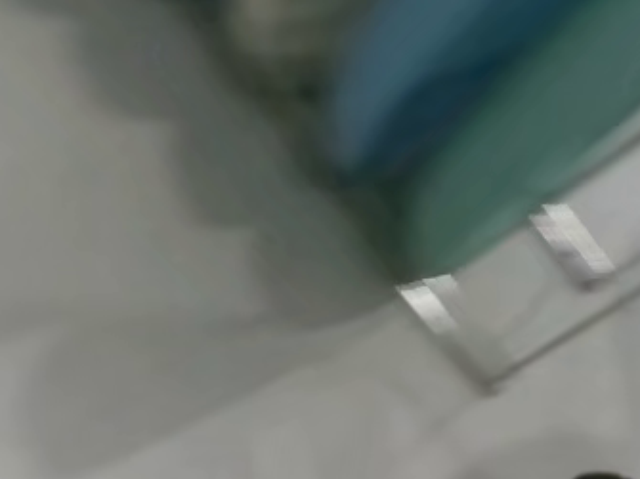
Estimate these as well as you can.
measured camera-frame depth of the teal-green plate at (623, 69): 24.1 cm
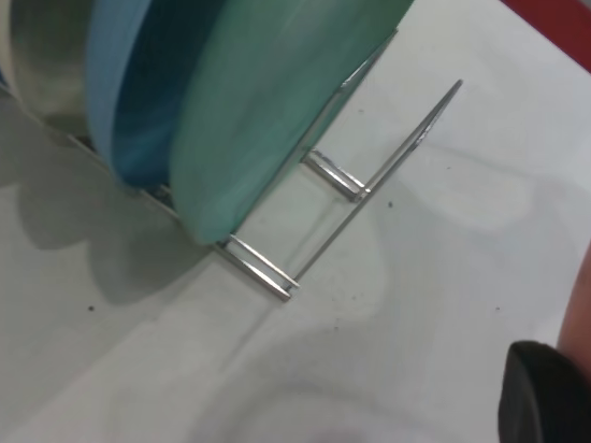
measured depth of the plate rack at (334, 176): 36.6 cm
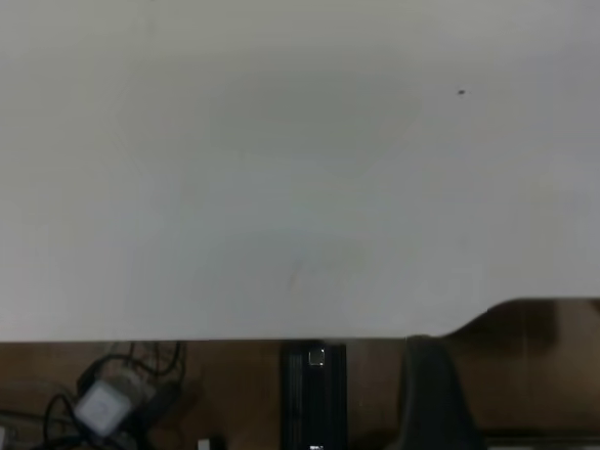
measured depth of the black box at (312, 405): 115.4 cm
